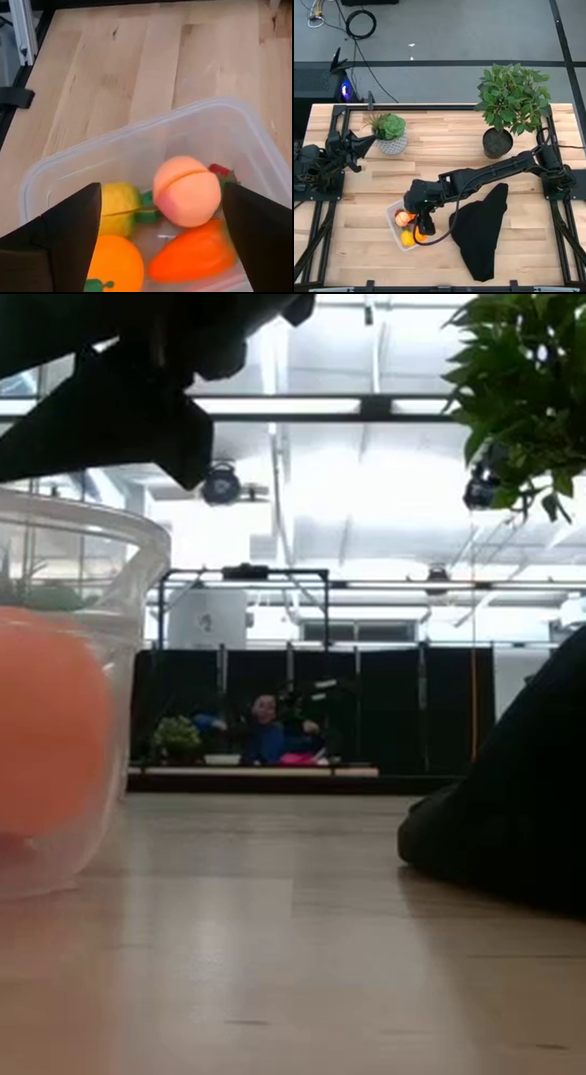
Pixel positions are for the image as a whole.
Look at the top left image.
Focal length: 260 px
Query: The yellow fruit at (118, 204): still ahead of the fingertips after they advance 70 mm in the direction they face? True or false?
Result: True.
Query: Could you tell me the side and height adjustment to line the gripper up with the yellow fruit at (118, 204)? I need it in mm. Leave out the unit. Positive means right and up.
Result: [-29, -61]
